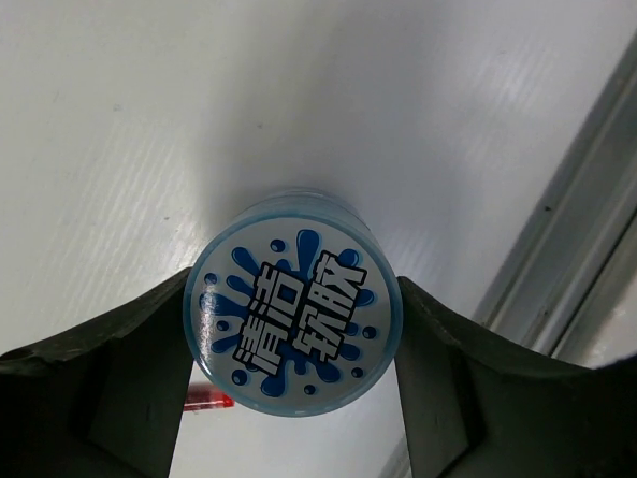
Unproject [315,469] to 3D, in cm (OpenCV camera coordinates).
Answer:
(-0.2, 12.5, 22.8)

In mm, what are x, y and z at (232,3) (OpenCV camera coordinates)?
(-36, -100, 176)

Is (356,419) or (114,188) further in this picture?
(356,419)

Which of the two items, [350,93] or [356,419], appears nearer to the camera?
[350,93]

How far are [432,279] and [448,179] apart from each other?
1.95 inches

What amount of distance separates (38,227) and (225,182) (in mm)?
88

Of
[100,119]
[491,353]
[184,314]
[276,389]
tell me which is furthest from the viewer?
[100,119]

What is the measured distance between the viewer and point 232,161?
0.624 feet

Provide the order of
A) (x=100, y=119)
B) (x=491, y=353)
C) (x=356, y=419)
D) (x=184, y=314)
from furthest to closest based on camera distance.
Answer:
(x=356, y=419)
(x=100, y=119)
(x=184, y=314)
(x=491, y=353)

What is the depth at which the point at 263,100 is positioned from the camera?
18.6 centimetres

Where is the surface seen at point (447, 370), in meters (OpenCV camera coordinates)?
(0.020, 0.021, 0.066)

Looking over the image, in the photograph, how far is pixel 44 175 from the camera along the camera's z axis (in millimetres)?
184

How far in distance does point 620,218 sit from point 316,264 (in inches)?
7.31

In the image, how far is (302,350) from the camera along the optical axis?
0.122 metres

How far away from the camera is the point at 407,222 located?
0.667 feet

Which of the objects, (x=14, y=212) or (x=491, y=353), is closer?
(x=491, y=353)

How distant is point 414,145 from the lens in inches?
7.69

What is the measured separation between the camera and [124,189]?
0.619ft

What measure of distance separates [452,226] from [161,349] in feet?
0.525

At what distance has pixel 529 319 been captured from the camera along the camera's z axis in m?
0.223

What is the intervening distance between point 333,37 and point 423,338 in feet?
0.475

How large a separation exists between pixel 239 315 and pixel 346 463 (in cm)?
15.4

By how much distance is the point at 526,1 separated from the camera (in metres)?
0.186
